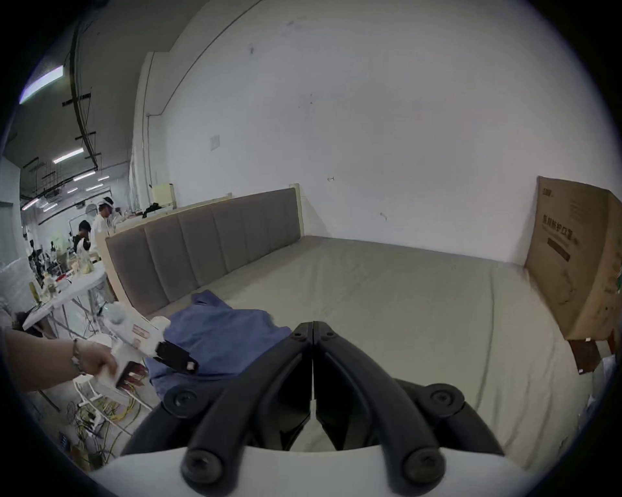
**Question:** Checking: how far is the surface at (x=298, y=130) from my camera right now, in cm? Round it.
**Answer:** approx. 109 centimetres

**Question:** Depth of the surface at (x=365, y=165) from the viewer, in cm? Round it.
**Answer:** approx. 95 centimetres

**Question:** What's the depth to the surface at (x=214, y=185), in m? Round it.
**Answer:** approx. 1.91 metres

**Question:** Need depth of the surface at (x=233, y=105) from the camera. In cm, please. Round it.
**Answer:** approx. 130 centimetres

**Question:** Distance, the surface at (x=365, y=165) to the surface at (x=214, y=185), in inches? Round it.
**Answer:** approx. 69 inches

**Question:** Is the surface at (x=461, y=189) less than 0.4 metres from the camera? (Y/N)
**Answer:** N

